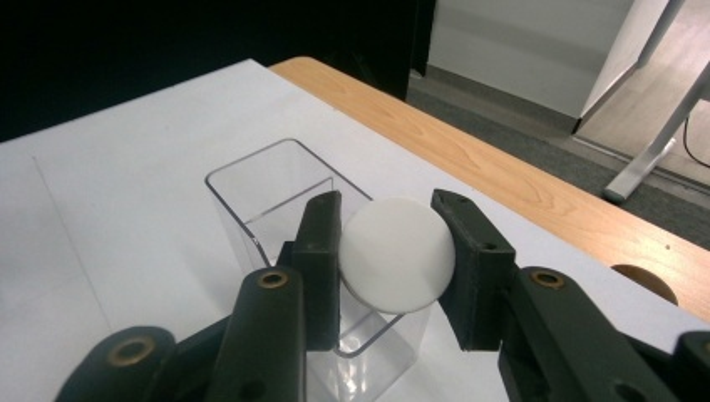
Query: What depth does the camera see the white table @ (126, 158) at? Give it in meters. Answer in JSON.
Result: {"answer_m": 0.380}
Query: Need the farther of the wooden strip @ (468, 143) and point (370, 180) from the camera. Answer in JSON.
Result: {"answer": "wooden strip @ (468, 143)"}
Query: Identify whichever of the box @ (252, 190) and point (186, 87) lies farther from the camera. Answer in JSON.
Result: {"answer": "point (186, 87)"}
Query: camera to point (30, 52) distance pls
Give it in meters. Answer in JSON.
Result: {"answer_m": 0.610}
